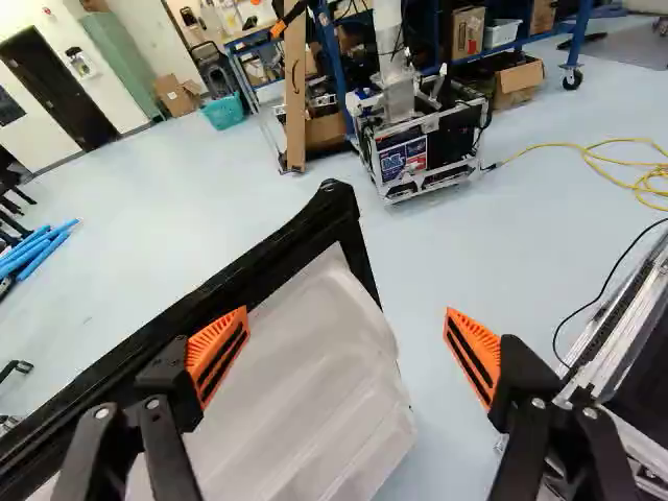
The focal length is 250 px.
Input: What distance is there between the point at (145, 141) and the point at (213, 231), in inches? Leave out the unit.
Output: 161.9
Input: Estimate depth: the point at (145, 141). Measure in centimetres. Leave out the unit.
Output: 432.8
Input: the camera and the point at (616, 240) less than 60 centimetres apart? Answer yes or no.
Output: no
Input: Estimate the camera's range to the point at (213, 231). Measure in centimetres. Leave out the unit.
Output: 175.8
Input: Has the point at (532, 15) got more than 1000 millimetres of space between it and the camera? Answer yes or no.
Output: yes
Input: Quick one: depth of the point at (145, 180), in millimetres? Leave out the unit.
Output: 2906
